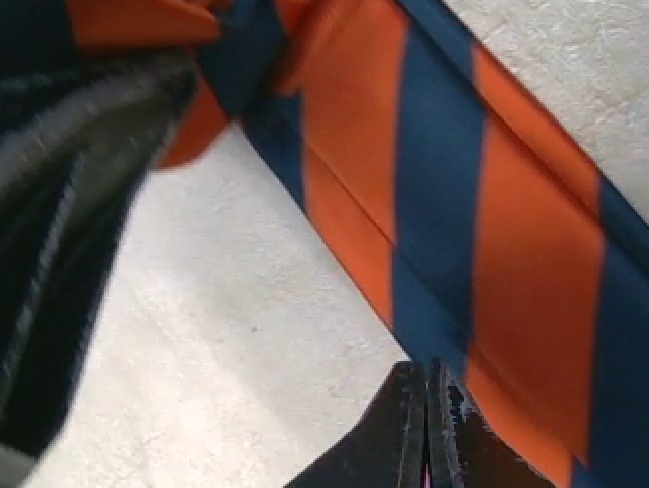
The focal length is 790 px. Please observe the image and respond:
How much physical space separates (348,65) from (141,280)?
10.1cm

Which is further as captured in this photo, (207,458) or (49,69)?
(207,458)

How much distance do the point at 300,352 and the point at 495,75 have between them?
88mm

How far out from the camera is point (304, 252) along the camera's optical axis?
0.636 feet

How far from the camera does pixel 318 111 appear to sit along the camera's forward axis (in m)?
0.17

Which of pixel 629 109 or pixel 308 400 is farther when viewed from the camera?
pixel 308 400

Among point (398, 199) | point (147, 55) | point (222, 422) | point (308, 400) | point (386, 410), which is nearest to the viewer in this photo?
point (386, 410)

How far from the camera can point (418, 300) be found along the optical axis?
0.548 feet

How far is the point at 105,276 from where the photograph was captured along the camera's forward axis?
150 mm

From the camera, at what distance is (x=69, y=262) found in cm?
14.5

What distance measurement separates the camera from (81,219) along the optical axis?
142 mm

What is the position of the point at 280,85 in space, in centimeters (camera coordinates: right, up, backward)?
(-0.9, 3.3, -17.2)

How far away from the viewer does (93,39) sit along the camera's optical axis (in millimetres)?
127

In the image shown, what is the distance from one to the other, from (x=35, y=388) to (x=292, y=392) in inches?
3.18

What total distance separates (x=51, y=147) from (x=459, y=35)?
7.8 cm

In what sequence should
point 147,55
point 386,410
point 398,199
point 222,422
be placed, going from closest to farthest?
1. point 386,410
2. point 147,55
3. point 398,199
4. point 222,422

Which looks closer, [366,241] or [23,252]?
[23,252]

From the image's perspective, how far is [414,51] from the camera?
157 millimetres

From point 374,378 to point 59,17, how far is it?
4.17 inches

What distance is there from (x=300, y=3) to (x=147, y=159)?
0.142 feet

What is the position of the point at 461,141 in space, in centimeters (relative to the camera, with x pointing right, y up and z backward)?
(2.7, 2.0, -15.4)

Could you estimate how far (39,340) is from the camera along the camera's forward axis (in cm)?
14.0

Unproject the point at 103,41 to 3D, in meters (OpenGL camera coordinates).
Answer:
(-0.033, 0.031, -0.128)
